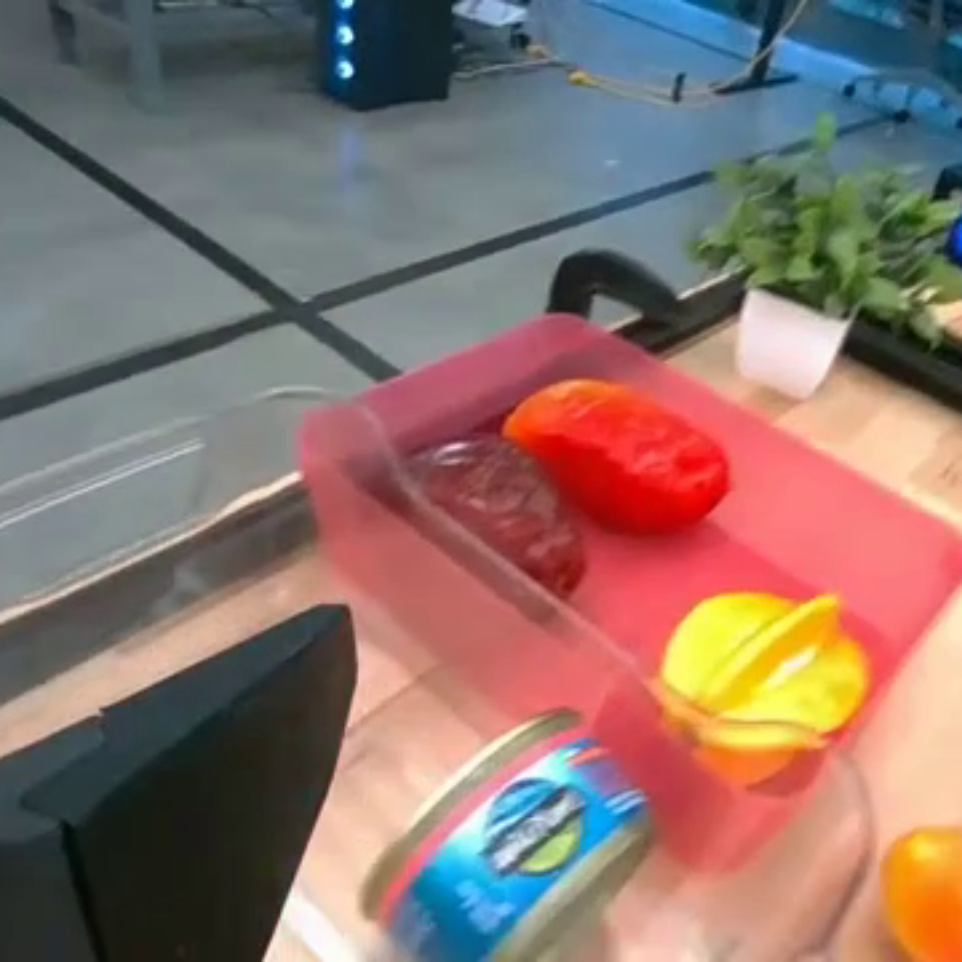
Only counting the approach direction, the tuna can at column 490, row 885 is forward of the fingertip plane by 7.7 cm.
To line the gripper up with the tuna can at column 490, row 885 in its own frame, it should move 4.0 cm left and 11.6 cm down.
